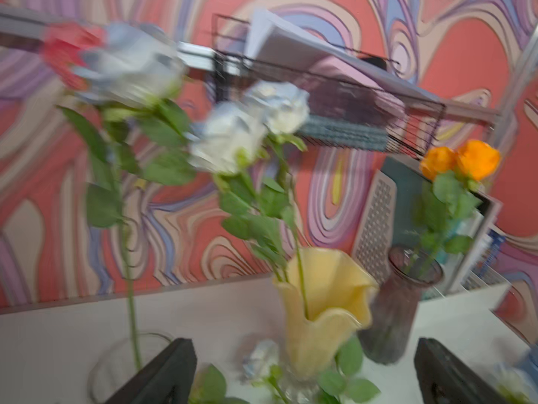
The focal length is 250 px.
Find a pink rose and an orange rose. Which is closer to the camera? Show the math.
Pink rose: pixel (71, 39), depth ≈ 22.6 cm
Orange rose: pixel (437, 162), depth ≈ 45.4 cm
Compare the depths: 22.6 < 45.4
Answer: pink rose
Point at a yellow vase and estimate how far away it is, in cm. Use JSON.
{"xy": [340, 287], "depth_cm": 40.9}
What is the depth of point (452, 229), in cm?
44.8
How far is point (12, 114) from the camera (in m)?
0.374
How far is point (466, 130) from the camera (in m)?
0.732
